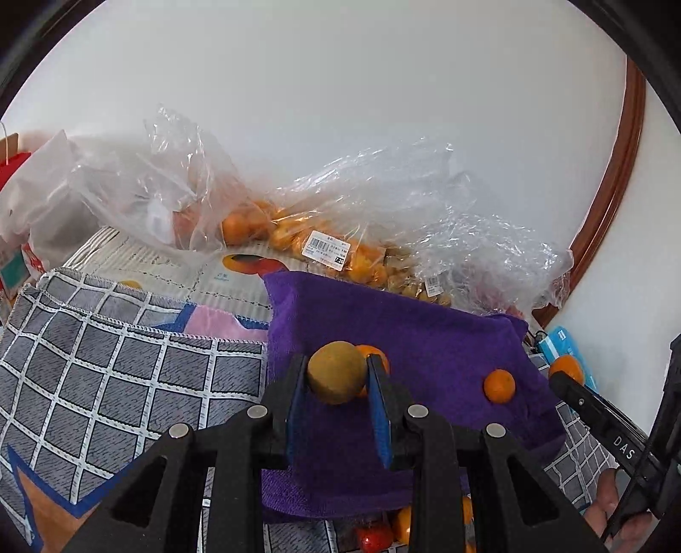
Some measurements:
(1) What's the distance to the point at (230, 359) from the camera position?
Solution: 18.8 centimeters
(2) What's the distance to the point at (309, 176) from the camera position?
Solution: 33.0 centimeters
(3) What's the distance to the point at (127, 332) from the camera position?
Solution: 16.4 centimeters
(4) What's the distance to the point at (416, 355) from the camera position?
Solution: 26.6 centimeters
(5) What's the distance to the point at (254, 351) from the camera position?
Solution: 20.1 centimeters
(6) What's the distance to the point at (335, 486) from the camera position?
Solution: 12.4 centimeters
